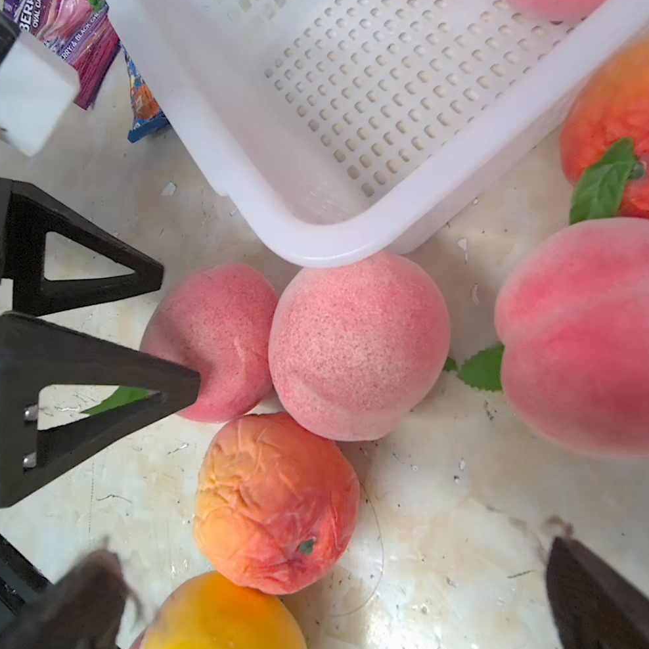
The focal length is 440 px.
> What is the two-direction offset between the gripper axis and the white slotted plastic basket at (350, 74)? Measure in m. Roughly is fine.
0.01 m right; 0.09 m up
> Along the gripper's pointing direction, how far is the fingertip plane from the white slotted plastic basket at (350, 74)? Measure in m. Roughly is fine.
0.26 m
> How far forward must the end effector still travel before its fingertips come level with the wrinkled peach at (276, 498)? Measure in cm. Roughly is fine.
7 cm
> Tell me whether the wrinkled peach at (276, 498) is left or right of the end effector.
Left
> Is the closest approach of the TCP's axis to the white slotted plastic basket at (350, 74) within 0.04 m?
No
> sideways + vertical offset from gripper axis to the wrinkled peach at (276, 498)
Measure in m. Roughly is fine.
0.02 m left; 0.05 m down
